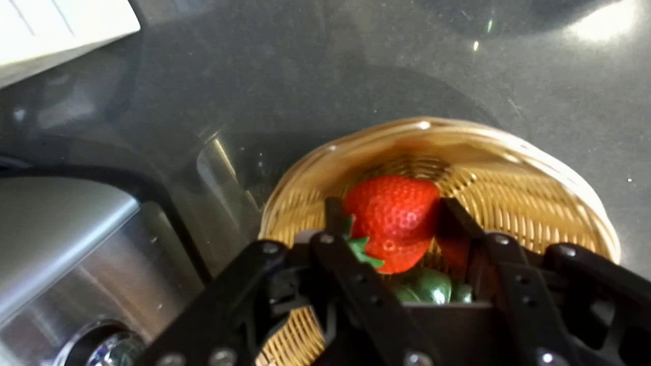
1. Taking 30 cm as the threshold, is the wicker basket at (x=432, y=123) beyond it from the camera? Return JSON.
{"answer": false}
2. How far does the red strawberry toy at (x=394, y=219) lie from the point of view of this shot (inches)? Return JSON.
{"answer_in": 6.2}
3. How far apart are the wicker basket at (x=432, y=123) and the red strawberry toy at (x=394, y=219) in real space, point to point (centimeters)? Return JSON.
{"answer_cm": 4.3}
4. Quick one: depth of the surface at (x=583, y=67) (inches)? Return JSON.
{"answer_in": 6.4}
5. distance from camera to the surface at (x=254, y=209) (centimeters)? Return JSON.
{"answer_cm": 23.7}
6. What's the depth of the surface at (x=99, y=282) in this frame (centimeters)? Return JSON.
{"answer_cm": 18.1}
